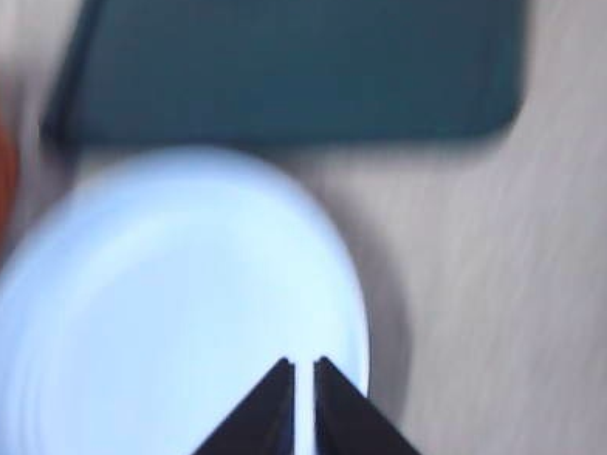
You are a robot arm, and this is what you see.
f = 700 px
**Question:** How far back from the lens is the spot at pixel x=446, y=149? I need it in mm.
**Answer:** 302 millimeters

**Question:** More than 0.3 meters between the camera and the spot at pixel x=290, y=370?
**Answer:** no

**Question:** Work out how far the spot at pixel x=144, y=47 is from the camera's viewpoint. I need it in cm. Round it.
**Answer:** 39 centimeters

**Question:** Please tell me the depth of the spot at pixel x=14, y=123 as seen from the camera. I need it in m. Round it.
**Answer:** 0.42 meters

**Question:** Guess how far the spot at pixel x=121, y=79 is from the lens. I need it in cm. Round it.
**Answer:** 39 centimeters

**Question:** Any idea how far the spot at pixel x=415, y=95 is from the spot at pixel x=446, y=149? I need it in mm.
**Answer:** 29 millimeters

